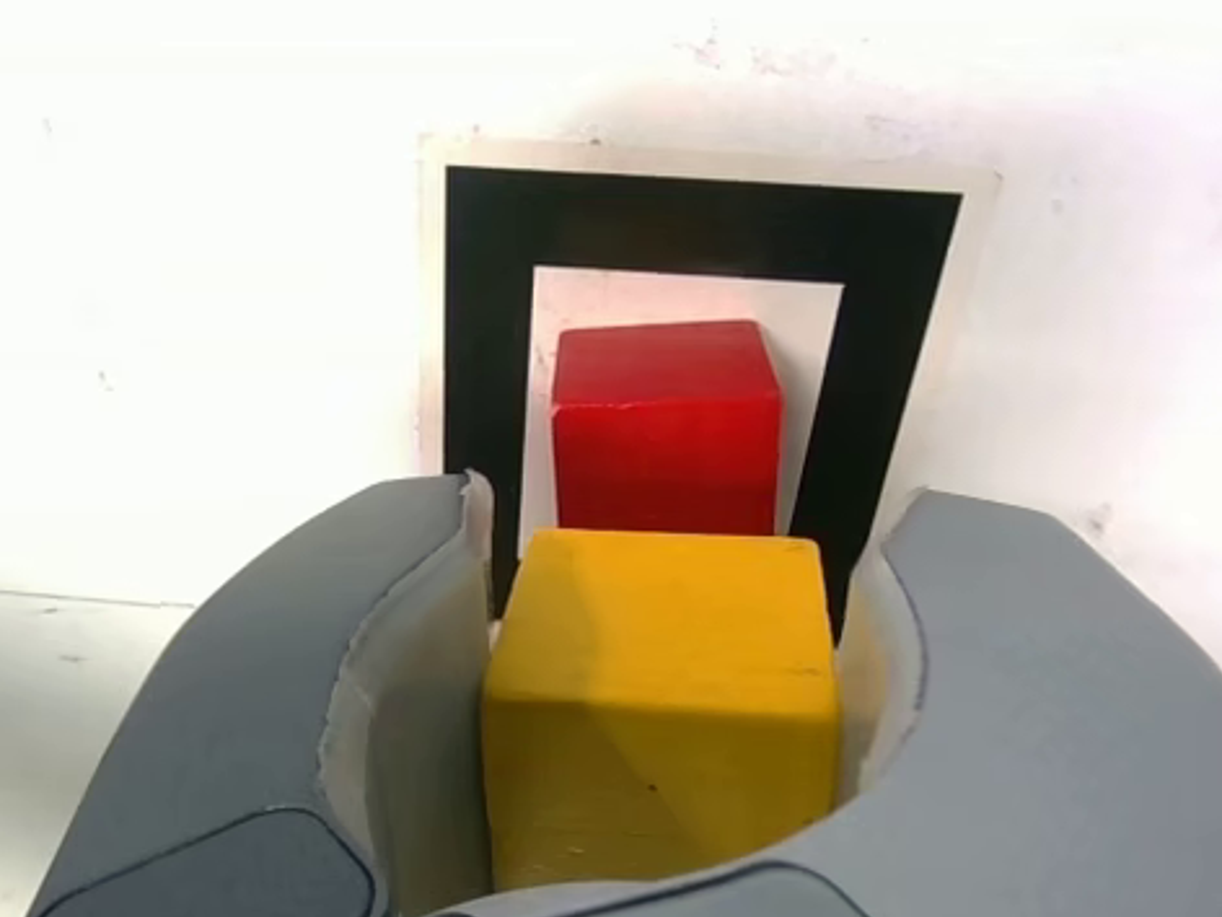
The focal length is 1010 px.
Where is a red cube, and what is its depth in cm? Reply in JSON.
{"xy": [666, 423], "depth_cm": 17.2}
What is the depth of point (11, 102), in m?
0.19
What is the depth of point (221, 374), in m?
0.22
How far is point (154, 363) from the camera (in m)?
0.22
